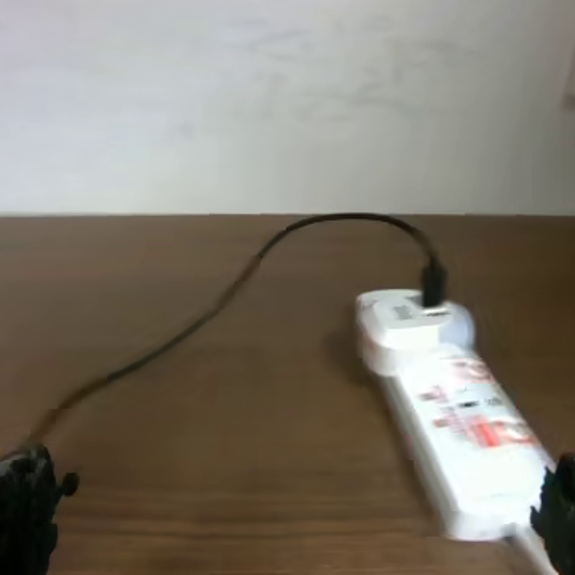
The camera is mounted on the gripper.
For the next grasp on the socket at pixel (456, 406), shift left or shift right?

right

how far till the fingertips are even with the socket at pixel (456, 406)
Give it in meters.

0.18

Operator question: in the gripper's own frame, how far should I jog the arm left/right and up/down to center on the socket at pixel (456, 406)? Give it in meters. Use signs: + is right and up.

0.09, -0.12

